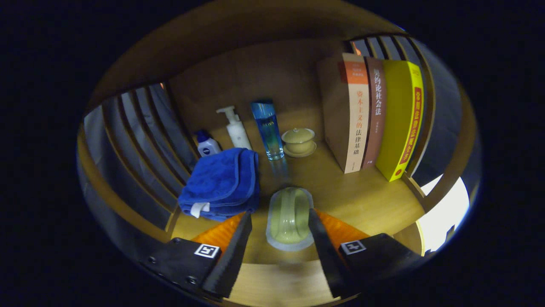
Need the closer of the white pump bottle at pixel (235, 128) and the wooden countertop at pixel (366, 200) to the camera.
Answer: The wooden countertop.
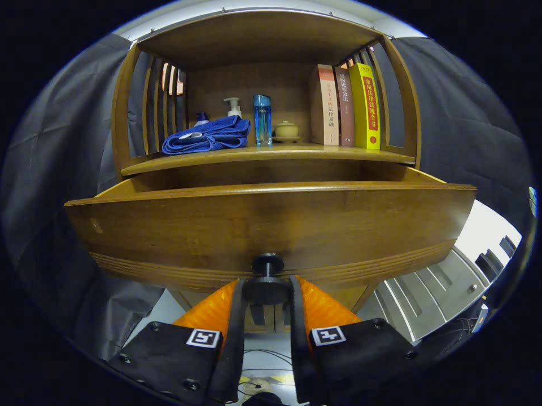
Need the closer of the blue tumbler at pixel (262, 119) and the countertop at pixel (267, 154) to the camera.
Answer: The countertop.
